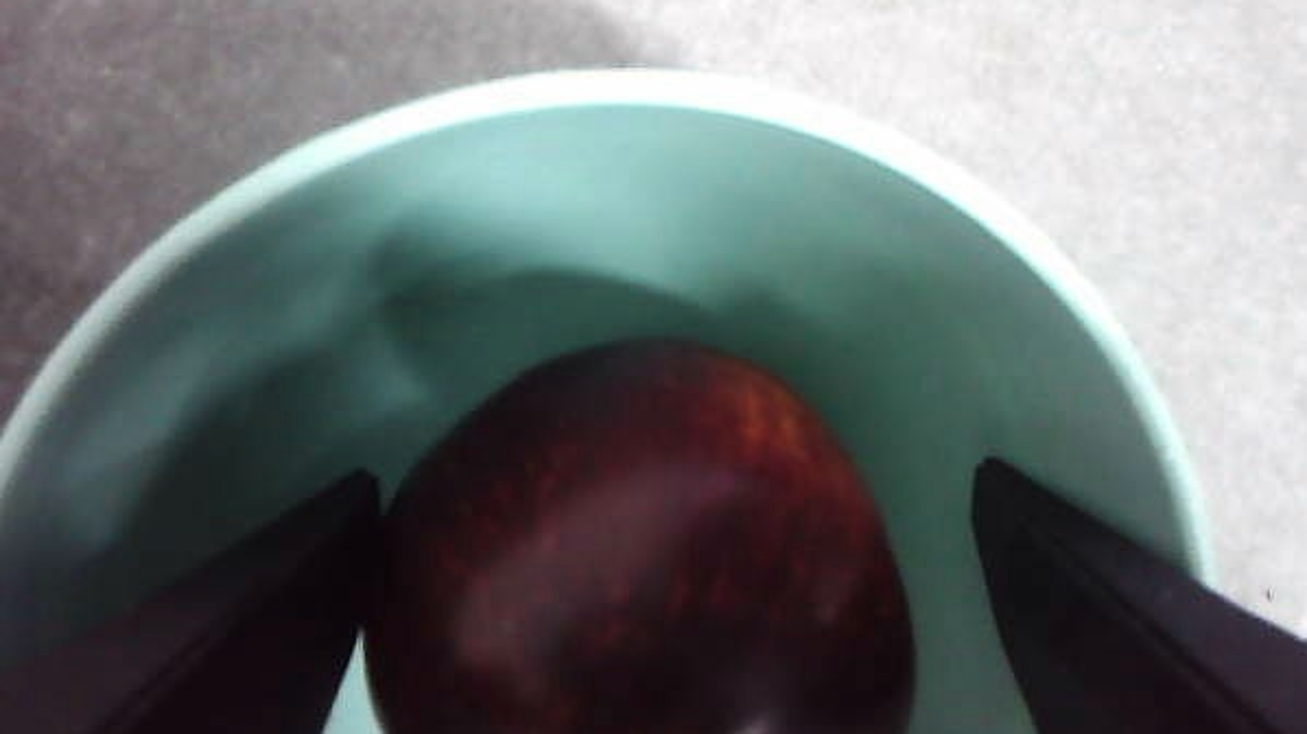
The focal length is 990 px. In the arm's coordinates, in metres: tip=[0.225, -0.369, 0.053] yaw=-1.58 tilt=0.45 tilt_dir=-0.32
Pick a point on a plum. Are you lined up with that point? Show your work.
Plum: at (645, 571)
Where the gripper would land: (688, 492)
Offset right in the picture ~ -0.009 m
Offset up in the picture ~ -0.002 m
Picture right, in the arm's axes = (cos(yaw), sin(yaw)) = (cos(-1.58), sin(-1.58)) = (-0.009, -1.000)
Picture up, in the arm's axes = (-sin(yaw), cos(yaw)) = (1.000, -0.009)
Move = offset right * picture right + offset up * picture up = -0.009 * (-0.009, -1.000) + (-0.002) * (1.000, -0.009) = (-0.002, 0.009) m
Goal = tip + move = (0.225, -0.369) + (-0.002, 0.009) = (0.223, -0.360) m
Distance to move = sqrt((-0.002)**2 + 0.009**2) = 0.009 m
Lined up (within 0.02 m)? 0.009 < 0.02, so yes
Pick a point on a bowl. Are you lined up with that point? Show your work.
Bowl: at (621, 180)
Where the gripper would land: (688, 492)
Offset right in the picture ~ -0.008 m
Offset up in the picture ~ 0.039 m
Picture right, in the arm's axes = (cos(yaw), sin(yaw)) = (cos(-1.58), sin(-1.58)) = (-0.009, -1.000)
Picture up, in the arm's axes = (-sin(yaw), cos(yaw)) = (1.000, -0.009)
Move = offset right * picture right + offset up * picture up = -0.008 * (-0.009, -1.000) + 0.039 * (1.000, -0.009) = (0.039, 0.008) m
Goal = tip + move = (0.225, -0.369) + (0.039, 0.008) = (0.264, -0.361) m
Distance to move = sqrt(0.039**2 + 0.008**2) = 0.040 m
Lined up (within 0.02 m)? 0.040 >= 0.02, so no
